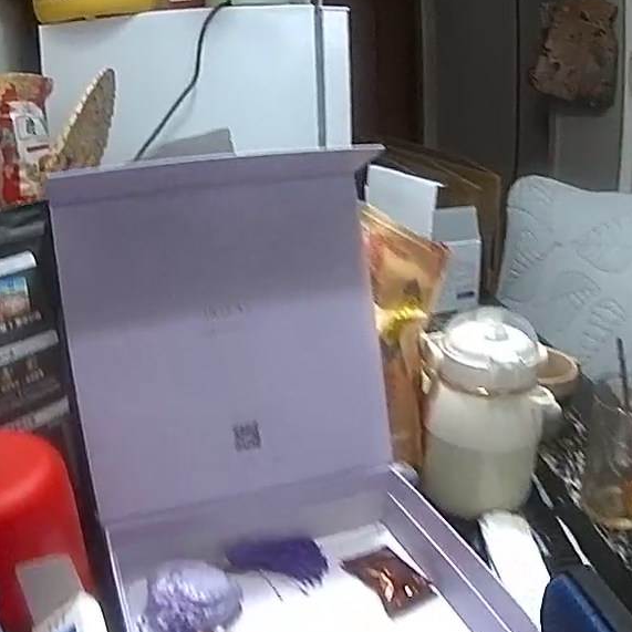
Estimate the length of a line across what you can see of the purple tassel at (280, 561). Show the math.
Physical size: about 7.5 cm
Opposite edges: (227, 561), (328, 561)
Apparent size = 328 - 227 = 101 px
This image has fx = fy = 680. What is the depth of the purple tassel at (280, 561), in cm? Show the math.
Distance = focal length * physical size / apparent size = 680 * 7.5 / 101 = 50.5 cm
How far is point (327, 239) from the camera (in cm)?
48.9
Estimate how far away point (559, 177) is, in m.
2.411
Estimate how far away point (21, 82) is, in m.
0.818
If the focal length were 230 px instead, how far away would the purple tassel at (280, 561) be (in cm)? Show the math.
Distance = focal length * physical size / apparent size = 230 * 7.5 / 101 = 17.1 cm
